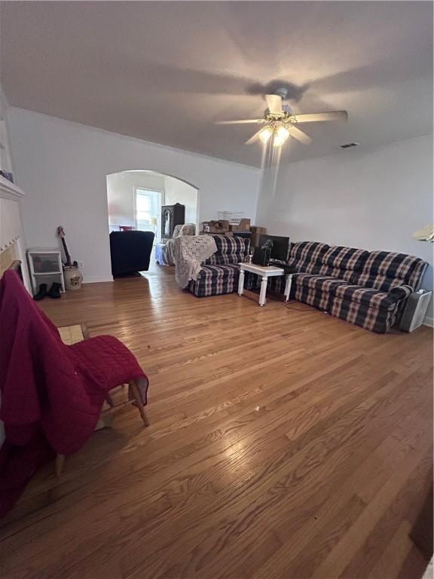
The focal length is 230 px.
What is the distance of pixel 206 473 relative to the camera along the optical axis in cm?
123

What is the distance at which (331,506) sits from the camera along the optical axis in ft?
3.69

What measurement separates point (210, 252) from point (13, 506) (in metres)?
3.62

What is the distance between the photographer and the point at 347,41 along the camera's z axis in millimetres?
1618

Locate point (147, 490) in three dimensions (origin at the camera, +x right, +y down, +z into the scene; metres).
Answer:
(-0.34, 0.99, 1.14)

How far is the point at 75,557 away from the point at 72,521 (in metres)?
0.13

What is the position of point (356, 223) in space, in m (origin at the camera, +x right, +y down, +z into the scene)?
(2.46, -1.16, 4.07)

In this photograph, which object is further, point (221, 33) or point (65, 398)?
point (221, 33)

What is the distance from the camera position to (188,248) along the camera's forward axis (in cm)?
396

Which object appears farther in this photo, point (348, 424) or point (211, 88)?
point (211, 88)

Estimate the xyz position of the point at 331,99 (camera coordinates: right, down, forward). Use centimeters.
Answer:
(119, -195, 238)

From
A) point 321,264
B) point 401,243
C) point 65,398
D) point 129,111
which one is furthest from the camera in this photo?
point 321,264

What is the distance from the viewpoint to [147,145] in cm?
418

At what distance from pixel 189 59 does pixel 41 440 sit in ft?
9.43

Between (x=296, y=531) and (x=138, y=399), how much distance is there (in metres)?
0.99

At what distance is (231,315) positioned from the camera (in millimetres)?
3242

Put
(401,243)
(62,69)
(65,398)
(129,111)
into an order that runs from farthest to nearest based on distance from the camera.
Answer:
(401,243) > (129,111) > (62,69) > (65,398)

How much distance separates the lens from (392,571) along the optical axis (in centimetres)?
92

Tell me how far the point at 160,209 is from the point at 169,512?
871cm

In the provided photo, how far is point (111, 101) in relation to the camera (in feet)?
8.93

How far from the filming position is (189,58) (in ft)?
6.15

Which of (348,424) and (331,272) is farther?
(331,272)

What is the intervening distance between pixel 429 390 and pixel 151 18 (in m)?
3.49
